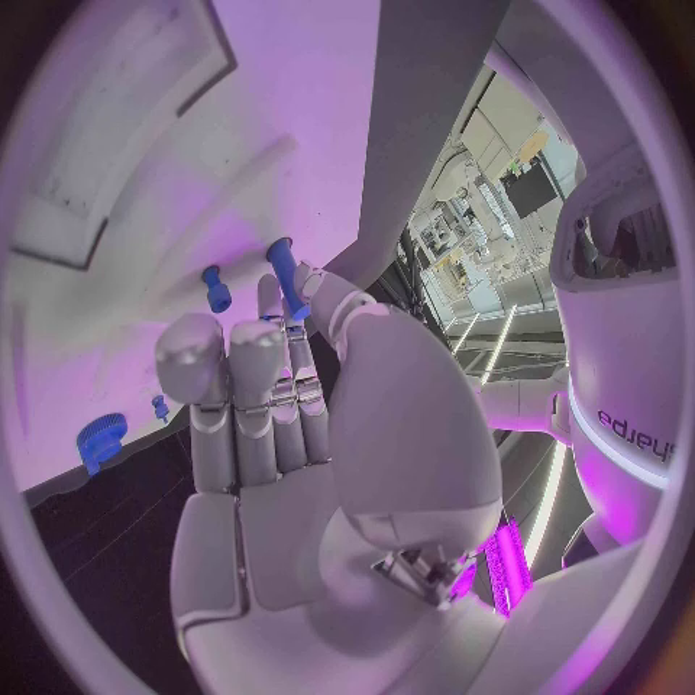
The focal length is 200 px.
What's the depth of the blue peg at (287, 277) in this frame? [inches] 4.9 in
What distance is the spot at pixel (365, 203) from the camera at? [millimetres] 177 mm
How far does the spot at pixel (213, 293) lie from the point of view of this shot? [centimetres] 9.3 cm
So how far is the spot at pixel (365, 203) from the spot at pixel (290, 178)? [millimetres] 108 mm
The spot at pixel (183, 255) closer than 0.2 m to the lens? yes
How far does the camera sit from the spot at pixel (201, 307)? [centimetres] 11.9 cm
